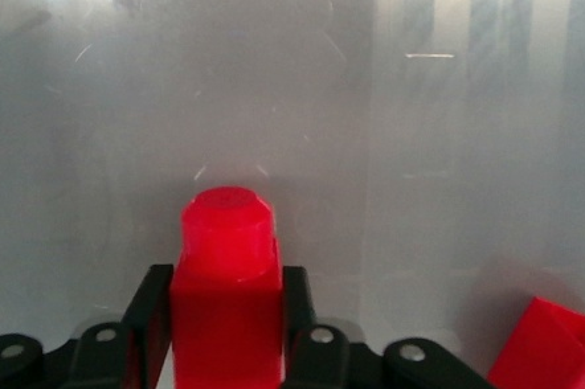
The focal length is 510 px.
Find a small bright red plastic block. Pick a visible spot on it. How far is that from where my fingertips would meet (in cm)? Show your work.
Where the fingertips would meet: pixel (226, 316), depth ≈ 16.4 cm
Small bright red plastic block: pixel (228, 308), depth ≈ 13.8 cm
Forward = object depth − fingertip depth = 13.8 − 16.4 = -2.6 cm
Right of the fingertips ≈ 0.2 cm
Down from the fingertips ≈ -1.2 cm
Distance = √(forward² + right² + down²) = √((-2.6)² + 0.2² + (-1.2)²) = 2.9 cm
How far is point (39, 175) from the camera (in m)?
0.17
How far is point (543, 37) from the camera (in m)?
0.15
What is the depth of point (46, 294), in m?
0.18
